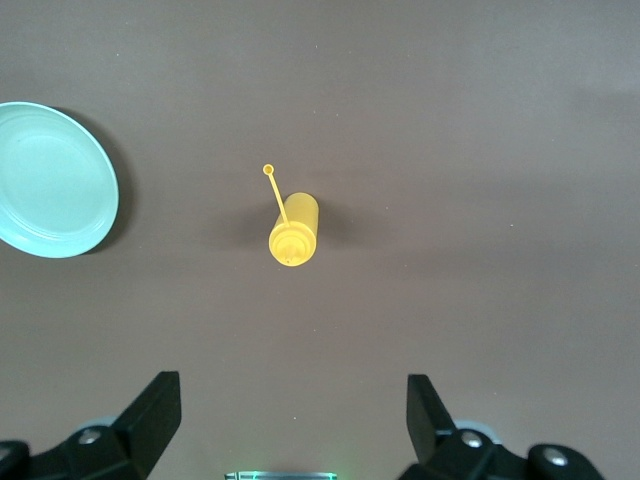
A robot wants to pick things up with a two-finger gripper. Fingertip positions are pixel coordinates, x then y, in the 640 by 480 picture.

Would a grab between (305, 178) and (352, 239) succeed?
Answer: No

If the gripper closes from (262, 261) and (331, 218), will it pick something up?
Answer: Yes

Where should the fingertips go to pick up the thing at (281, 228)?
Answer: [[258, 250], [326, 215]]

